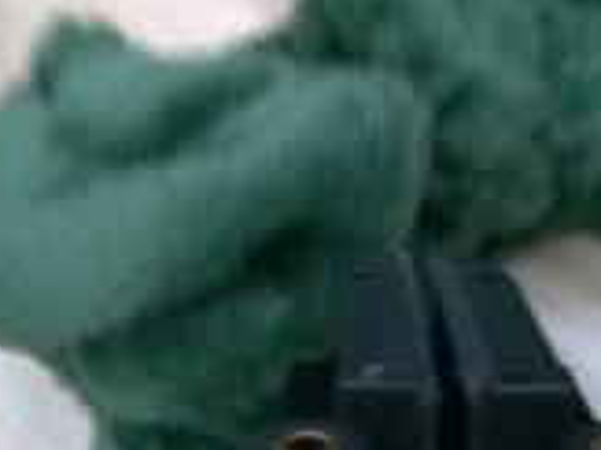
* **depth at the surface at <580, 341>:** 155mm
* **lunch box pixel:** no lunch box in this image
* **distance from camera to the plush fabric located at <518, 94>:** 145mm
